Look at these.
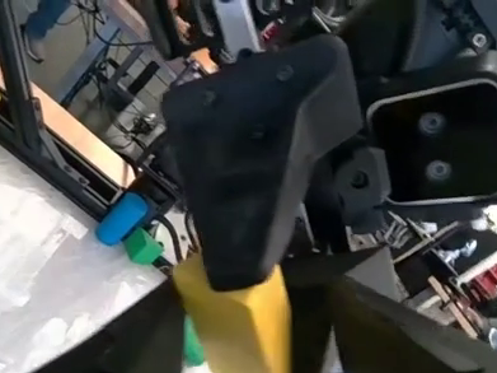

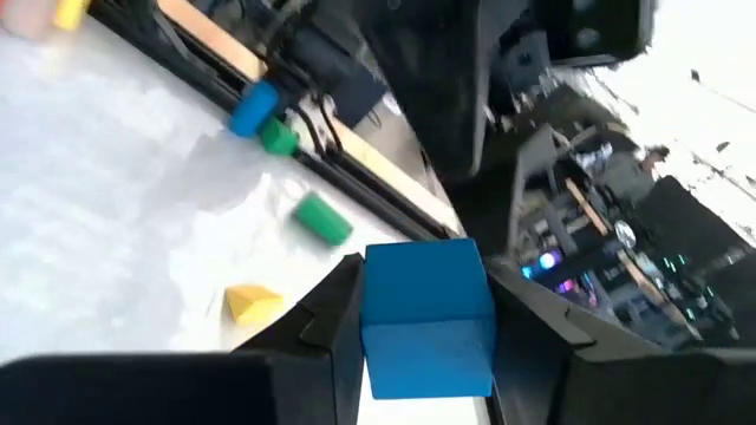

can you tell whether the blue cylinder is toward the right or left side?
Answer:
left
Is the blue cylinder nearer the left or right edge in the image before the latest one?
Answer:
left
